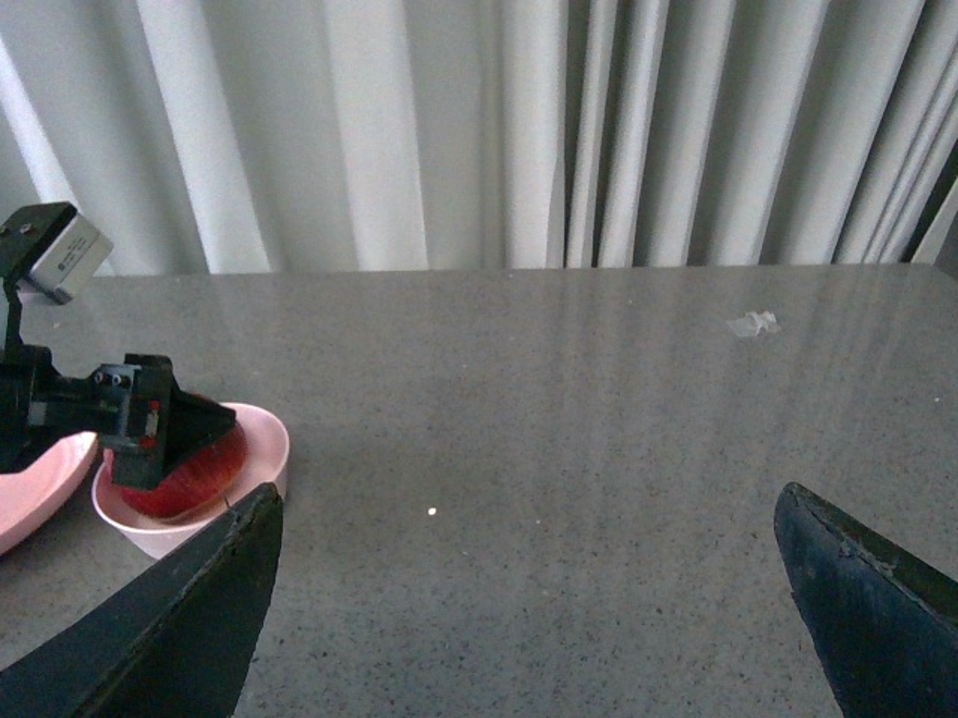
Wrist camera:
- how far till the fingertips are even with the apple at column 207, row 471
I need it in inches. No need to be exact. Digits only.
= 9
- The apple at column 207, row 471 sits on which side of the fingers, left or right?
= left
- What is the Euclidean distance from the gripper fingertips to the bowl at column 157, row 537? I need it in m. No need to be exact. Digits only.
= 0.31
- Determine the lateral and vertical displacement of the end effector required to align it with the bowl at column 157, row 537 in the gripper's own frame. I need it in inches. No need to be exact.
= 8 left, 7 down
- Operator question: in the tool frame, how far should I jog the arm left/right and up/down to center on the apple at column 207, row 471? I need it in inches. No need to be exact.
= 7 left, 7 down
